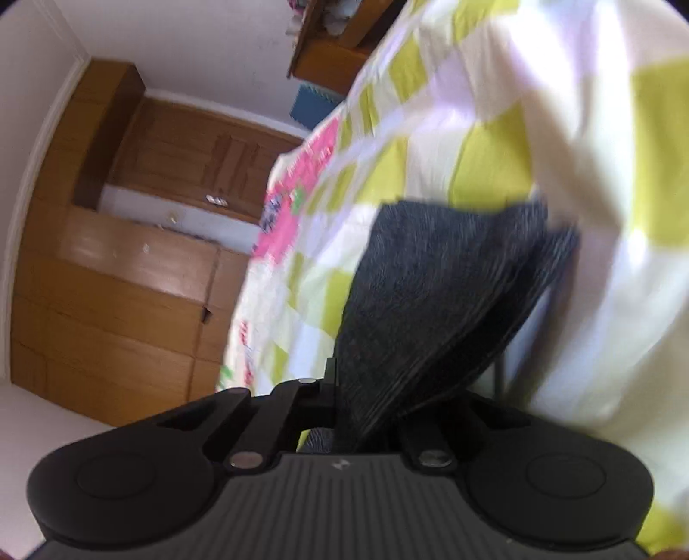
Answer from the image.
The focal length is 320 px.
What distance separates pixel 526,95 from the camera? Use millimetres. 104mm
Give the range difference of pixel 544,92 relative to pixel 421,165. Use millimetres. -97mm
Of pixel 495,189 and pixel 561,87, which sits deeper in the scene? Pixel 495,189
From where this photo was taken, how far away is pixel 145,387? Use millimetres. 2082mm
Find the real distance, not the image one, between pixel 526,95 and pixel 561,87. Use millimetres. 24mm
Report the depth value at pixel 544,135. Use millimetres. 97mm
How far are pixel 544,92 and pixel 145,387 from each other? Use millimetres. 2677mm
